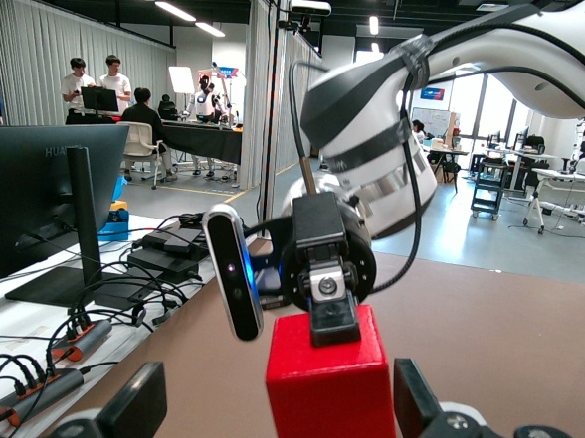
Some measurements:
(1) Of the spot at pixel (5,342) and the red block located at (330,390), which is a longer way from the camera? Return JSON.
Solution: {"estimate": "spot at pixel (5,342)"}
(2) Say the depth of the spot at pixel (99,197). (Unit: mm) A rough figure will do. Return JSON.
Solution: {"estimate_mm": 1064}
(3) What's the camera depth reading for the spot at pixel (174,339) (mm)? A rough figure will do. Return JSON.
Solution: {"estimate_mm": 771}
